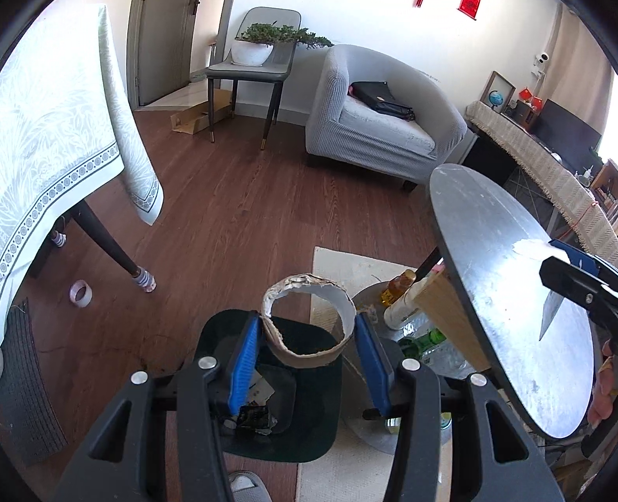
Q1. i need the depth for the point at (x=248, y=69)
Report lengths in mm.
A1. The depth is 894 mm.

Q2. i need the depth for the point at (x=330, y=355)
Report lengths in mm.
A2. Estimated at 112 mm.

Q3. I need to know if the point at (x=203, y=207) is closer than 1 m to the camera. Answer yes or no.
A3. Yes

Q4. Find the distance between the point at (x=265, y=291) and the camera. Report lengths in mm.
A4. Roughly 696 mm.

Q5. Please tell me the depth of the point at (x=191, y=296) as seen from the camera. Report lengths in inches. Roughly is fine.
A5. Approximately 25 in.

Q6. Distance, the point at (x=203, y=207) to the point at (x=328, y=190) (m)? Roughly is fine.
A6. ~0.55 m

